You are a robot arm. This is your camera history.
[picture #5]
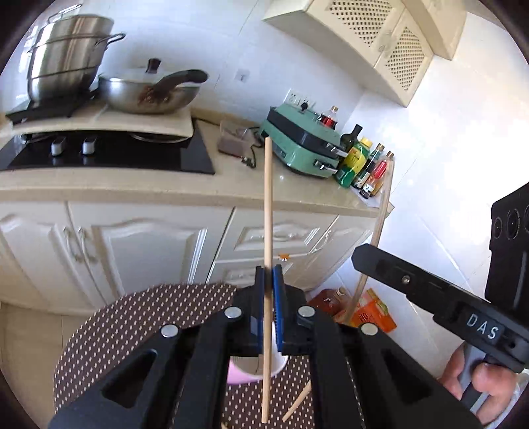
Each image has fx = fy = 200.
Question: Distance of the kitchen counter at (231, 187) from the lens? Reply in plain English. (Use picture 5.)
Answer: The z-distance from the camera to the kitchen counter at (231, 187) is 18.1 inches.

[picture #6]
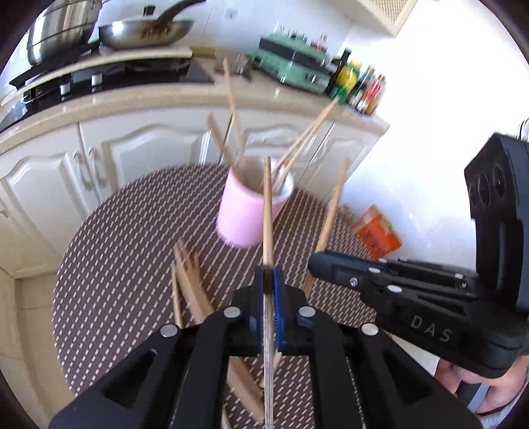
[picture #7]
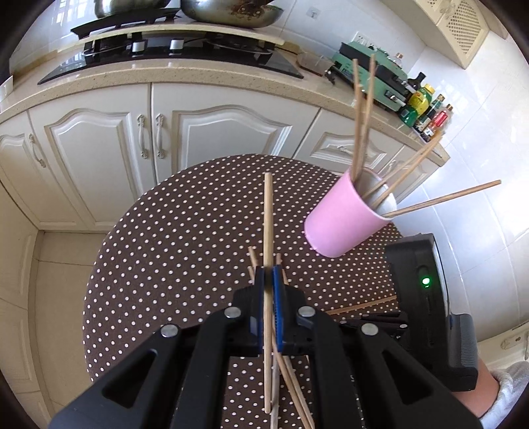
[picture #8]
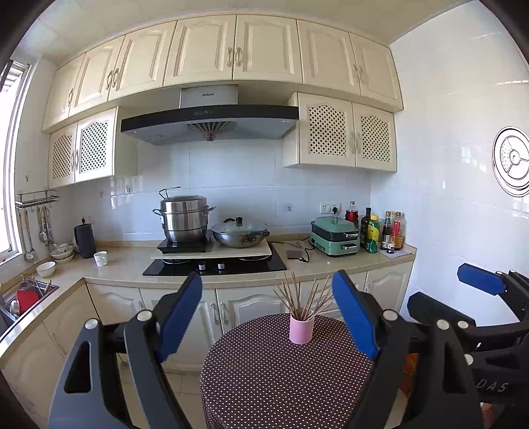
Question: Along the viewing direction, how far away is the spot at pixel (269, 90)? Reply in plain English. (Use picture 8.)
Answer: Measured from the camera, the spot at pixel (269, 90) is 38.6 inches away.

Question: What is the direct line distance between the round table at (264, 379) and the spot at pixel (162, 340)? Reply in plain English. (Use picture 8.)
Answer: A string stretched from the round table at (264, 379) to the spot at pixel (162, 340) would measure 21.8 inches.

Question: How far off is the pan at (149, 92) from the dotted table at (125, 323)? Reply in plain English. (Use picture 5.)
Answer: The actual distance between the dotted table at (125, 323) and the pan at (149, 92) is close to 17.8 inches.

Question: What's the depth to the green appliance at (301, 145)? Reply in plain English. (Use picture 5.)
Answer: The camera is separated from the green appliance at (301, 145) by 24.7 inches.

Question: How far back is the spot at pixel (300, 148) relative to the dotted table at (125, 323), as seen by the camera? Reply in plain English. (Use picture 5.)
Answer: Behind the dotted table at (125, 323), at a greater camera distance, sits the spot at pixel (300, 148), by 15.7 inches.

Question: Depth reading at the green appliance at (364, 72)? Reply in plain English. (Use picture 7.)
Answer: The green appliance at (364, 72) has a depth from the camera of 19.9 inches.

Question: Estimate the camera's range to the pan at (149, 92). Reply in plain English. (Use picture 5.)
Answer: In camera coordinates, the pan at (149, 92) has a depth of 12.7 inches.

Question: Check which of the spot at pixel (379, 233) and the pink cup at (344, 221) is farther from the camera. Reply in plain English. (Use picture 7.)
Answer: Between the spot at pixel (379, 233) and the pink cup at (344, 221), the more distant from the lens is the spot at pixel (379, 233).

